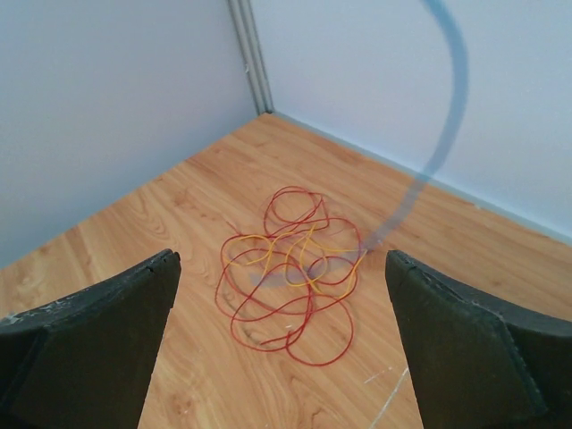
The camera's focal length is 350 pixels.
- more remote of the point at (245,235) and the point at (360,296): The point at (245,235).
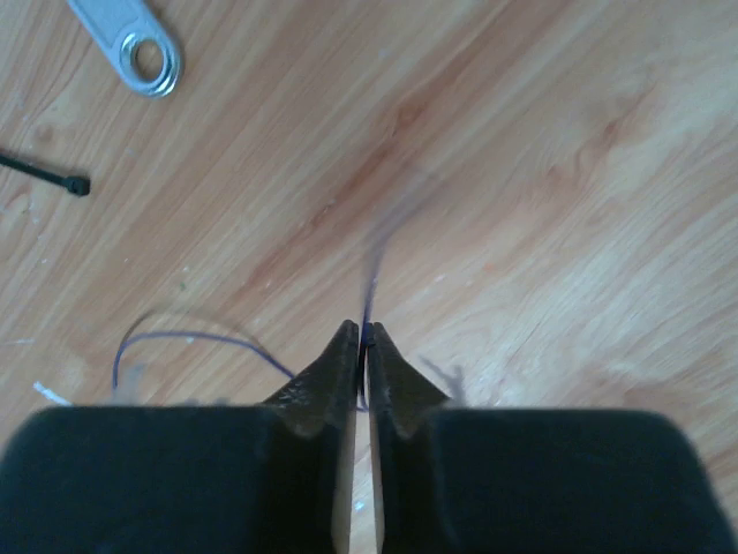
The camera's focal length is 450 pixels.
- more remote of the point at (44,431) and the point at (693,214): The point at (693,214).
